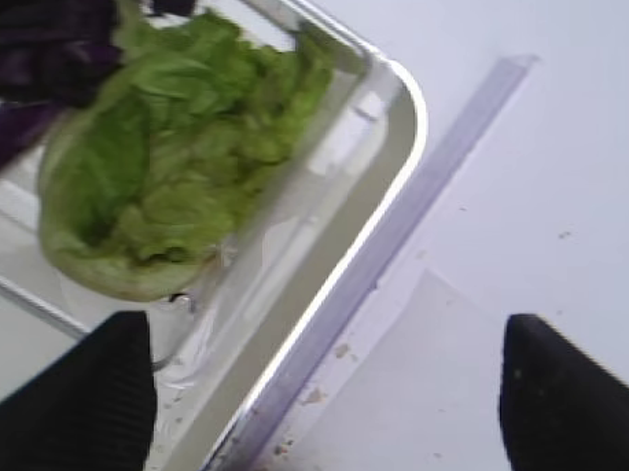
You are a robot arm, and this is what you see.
> Estimate the distance from the camera to point (440, 250). Answer in m.
0.291 m
> Estimate the distance from the camera to point (239, 258). Answer in m.
0.282 m
> how far away is point (449, 48) from the camera in this shot
Answer in m.
0.274 m
> I'd like the distance from the camera to point (267, 253). Answer in m.
0.282 m
> Estimate how far point (440, 250) lies from point (449, 48) in the physical scene. Answer in m.
0.086 m
> In this picture, how far from the camera is point (409, 175)? Answer in m.
0.283 m
> What's the range from the camera to point (52, 341)? Answer in m.
0.282 m
> In this picture, how far from the camera is point (456, 0)? Answer in m.
0.270 m
